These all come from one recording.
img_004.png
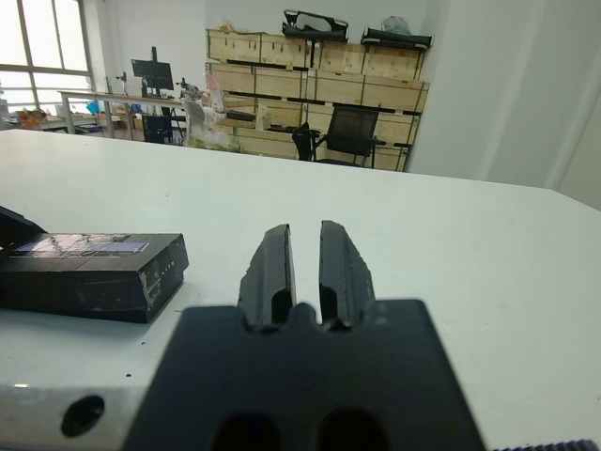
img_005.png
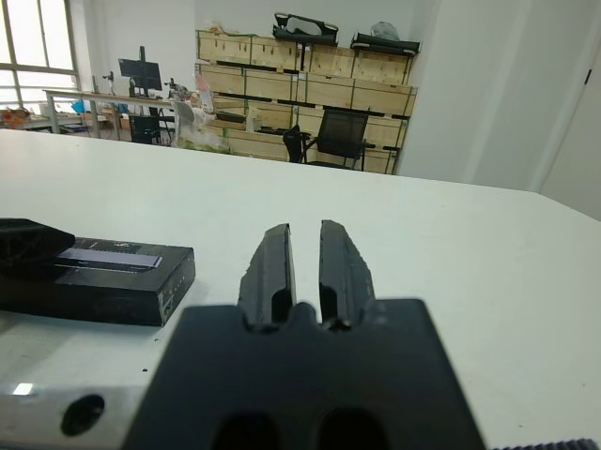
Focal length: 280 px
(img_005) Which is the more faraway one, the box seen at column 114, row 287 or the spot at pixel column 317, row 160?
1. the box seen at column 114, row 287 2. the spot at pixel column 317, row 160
2.
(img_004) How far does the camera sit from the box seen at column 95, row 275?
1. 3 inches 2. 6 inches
2.
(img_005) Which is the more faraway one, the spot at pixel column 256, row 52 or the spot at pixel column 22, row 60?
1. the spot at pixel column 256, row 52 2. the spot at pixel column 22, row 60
2.
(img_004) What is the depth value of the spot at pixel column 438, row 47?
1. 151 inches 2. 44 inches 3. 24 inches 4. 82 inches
4.
